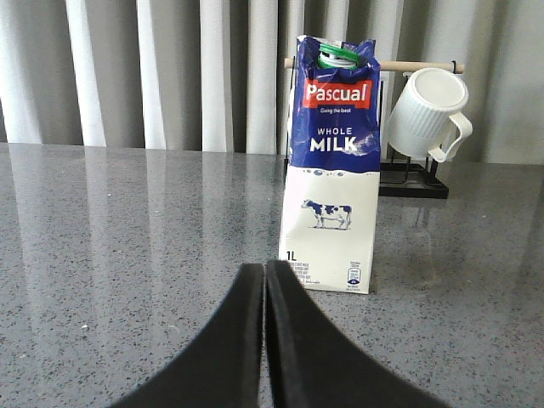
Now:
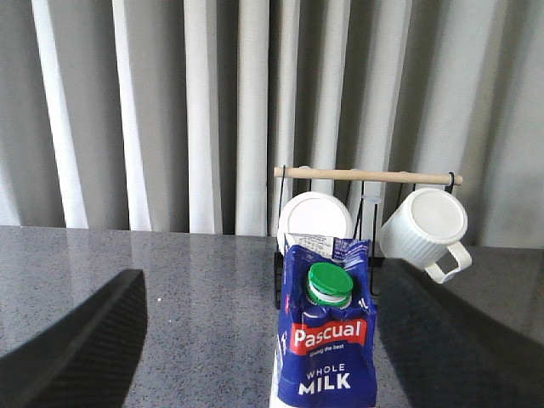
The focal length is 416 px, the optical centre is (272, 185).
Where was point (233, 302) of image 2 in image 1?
[245, 187]
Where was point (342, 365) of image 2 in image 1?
[349, 129]
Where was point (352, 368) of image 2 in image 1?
[358, 132]
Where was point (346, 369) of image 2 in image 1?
[353, 133]
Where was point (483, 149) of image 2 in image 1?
[485, 64]
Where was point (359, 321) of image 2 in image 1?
[365, 84]
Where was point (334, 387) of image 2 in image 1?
[342, 149]
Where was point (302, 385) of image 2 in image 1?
[313, 140]
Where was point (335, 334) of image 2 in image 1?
[343, 97]
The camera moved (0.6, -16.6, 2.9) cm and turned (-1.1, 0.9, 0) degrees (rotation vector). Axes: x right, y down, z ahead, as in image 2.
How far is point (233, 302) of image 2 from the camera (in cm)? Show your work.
Match in image 1: (245, 187)
Lens distortion: small
With the camera's turn undone = (245, 187) rotated by (1.1, -0.9, 0) degrees = (238, 179)
Shift in y = 179 - 302 = -123 px
Pixels from centre = 179 - 185 = -6 px
Depth = (focal length * move down - pixels from centre * move ahead) / shift = (416 * (-16.6) - (-6) * 2.9) / (-123) = (-6905.6 - (-17.4)) / (-123) = -6888.2 / (-123) = 56.0 cm
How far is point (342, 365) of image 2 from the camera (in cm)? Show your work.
Match in image 1: (349, 129)
Lens distortion: small
With the camera's turn undone = (349, 129) rotated by (1.1, -0.9, 0) degrees = (342, 121)
Shift in y = 121 - 365 = -244 px
Pixels from centre = 121 - 185 = -64 px
Depth = (focal length * move down - pixels from centre * move ahead) / shift = (416 * (-16.6) - (-64) * 2.9) / (-244) = (-6905.6 - (-185.6)) / (-244) = -6720 / (-244) = 27.5 cm
